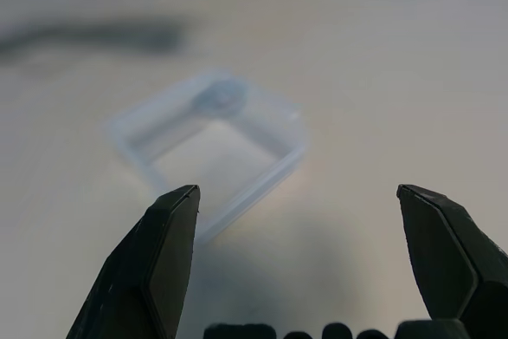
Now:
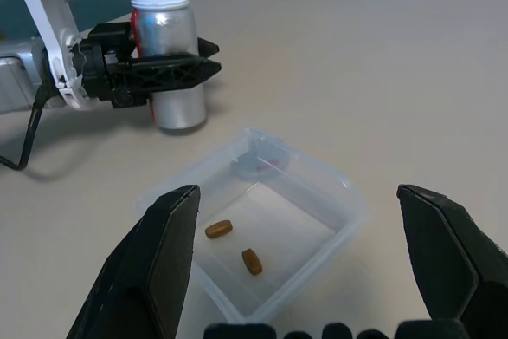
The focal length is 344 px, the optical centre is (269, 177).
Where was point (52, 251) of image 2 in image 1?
out of view
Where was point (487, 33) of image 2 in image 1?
out of view
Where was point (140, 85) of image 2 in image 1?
moved
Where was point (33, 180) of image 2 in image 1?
out of view
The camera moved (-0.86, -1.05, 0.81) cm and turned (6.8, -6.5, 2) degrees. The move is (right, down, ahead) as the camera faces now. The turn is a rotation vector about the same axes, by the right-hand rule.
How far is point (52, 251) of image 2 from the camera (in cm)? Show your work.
Same point in image 1: out of view, so can't triangulate
Estimated depth ≈ 26.8 cm
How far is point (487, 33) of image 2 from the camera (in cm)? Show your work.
Same point in image 1: out of view, so can't triangulate
Estimated depth ≈ 43.1 cm
